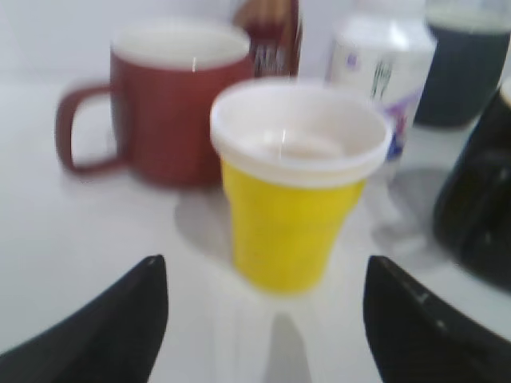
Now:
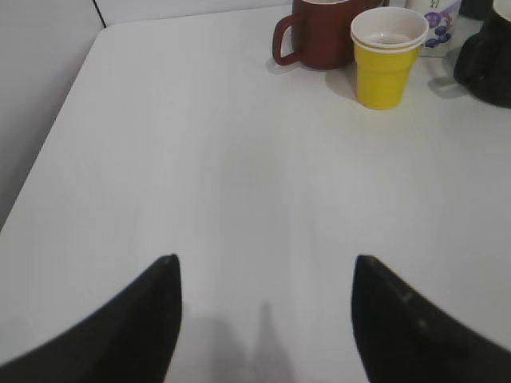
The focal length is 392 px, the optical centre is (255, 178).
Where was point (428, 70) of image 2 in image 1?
[369, 207]
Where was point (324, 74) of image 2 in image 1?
[175, 199]
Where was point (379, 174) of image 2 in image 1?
out of view
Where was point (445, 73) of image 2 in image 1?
[398, 215]
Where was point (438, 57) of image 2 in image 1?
[382, 183]
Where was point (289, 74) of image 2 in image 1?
[101, 195]
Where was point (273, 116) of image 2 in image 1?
[19, 308]
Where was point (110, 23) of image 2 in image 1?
out of view
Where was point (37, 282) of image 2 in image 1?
out of view
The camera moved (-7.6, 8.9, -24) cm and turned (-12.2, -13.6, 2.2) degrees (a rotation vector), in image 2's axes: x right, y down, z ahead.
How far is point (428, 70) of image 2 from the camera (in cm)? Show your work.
In image 1: (369, 207)
Lens distortion: small
Corrected for the turn = (369, 207) rotated by (12.2, 13.6, -2.2) degrees = (481, 114)
Parallax in x = 481 − 428 = 53 px
Pixels from centre = 481 − 255 = 226 px
Depth = (focal length × move right − pixels from centre × move ahead) / parallax = (392 × (-7.6) − 226 × (-24)) / 53 = (-2979.2 − (-5424)) / 53 = 2444.8 / 53 = 46.1 cm
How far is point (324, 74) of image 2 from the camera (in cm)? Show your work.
In image 1: (175, 199)
Lens distortion: small
Corrected for the turn = (175, 199) rotated by (12.2, 13.6, -2.2) degrees = (268, 116)
Parallax in x = 268 − 324 = -56 px
Pixels from centre = 268 − 255 = 13 px
Depth = (focal length × move right − pixels from centre × move ahead) / parallax = (392 × (-7.6) − 13 × (-24)) / (-56) = (-2979.2 − (-312)) / (-56) = -2667.2 / (-56) = 47.6 cm
